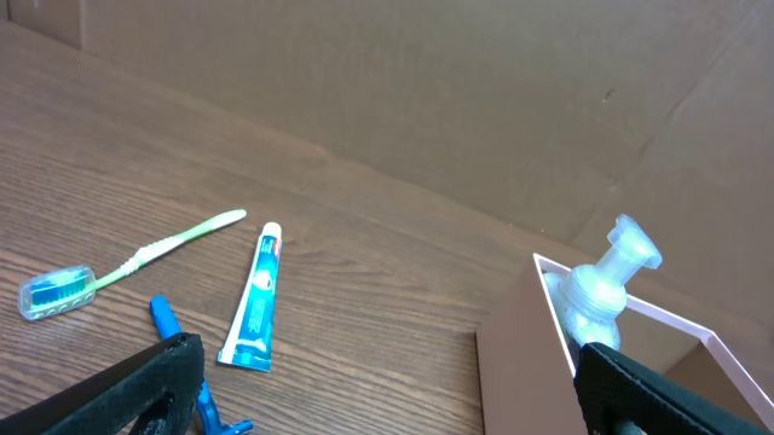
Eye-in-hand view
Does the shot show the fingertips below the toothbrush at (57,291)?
Yes.

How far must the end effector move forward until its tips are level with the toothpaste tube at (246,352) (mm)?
123 mm along the approach axis.

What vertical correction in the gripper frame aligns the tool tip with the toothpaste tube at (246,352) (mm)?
The gripper should go 122 mm down.

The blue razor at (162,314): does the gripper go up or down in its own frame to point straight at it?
In the gripper's frame, the vertical direction toward the blue razor at (162,314) is down.

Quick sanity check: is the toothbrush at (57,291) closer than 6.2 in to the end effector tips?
No

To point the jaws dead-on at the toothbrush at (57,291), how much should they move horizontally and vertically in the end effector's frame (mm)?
Move the gripper 199 mm to the left and 71 mm down.

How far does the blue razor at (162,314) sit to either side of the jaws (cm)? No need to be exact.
That's 15 cm to the left.

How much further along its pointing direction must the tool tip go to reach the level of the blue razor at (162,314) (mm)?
Still 129 mm.

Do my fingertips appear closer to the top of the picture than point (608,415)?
Yes.

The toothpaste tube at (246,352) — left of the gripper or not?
Yes

